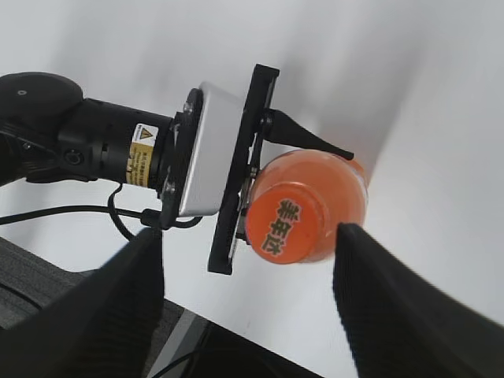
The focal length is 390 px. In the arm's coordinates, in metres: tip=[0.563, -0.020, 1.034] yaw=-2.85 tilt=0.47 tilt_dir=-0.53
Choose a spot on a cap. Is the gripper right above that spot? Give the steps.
Cap: at (285, 223)
Spot straight below the gripper: (271, 236)
Error right in the picture ≈ 0.005 m
Error up in the picture ≈ 0.006 m
Picture right, in the arm's axes = (cos(yaw), sin(yaw)) = (cos(-2.85), sin(-2.85)) = (-0.958, -0.287)
Picture up, in the arm's axes = (-sin(yaw), cos(yaw)) = (0.287, -0.958)
Move = error right · picture right + error up · picture up = 0.005 · (-0.958, -0.287) + 0.006 · (0.287, -0.958) = (-0.003, -0.007) m
New position = tip + move = (0.563, -0.020) + (-0.003, -0.007) = (0.560, -0.027) m
Length of the move = √((-0.003)² + (-0.007)²) = 0.008 m
Lined up (within 0.02 m)? 0.008 < 0.02, so yes
